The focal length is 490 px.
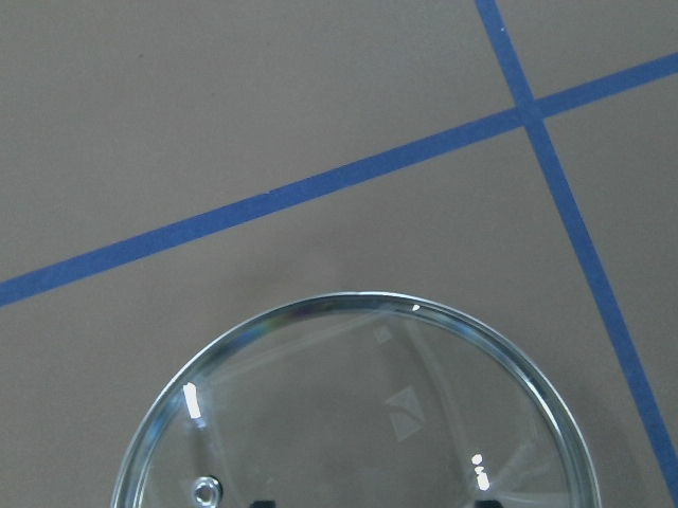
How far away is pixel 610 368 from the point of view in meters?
0.233

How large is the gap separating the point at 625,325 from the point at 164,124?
0.237 metres

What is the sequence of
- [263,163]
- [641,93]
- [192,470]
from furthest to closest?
[641,93] > [263,163] > [192,470]

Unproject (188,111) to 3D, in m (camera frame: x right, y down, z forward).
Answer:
(-0.069, -0.066, 0.226)

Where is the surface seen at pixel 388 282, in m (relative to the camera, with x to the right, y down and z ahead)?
(0.023, 0.012, 0.228)

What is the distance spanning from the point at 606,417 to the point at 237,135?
0.217 m

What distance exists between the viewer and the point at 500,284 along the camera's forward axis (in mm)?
232

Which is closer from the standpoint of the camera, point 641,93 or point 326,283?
point 326,283

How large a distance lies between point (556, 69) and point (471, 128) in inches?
2.16

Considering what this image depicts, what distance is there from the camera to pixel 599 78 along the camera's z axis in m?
0.246

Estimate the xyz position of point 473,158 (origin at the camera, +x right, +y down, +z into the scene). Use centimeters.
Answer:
(6.4, -4.7, 23.6)

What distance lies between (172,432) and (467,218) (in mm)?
160

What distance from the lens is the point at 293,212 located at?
0.742ft

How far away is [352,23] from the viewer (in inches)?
9.30

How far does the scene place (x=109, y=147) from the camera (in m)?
0.221

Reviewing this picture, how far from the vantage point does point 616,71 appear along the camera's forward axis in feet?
0.813

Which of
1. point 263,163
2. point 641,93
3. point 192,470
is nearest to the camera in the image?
point 192,470

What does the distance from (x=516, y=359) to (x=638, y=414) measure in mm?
83

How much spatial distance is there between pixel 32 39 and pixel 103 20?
32mm

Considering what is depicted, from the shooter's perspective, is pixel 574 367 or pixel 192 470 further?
pixel 574 367

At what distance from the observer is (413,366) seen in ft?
0.705

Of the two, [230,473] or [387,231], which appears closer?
[230,473]

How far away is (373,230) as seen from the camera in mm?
229
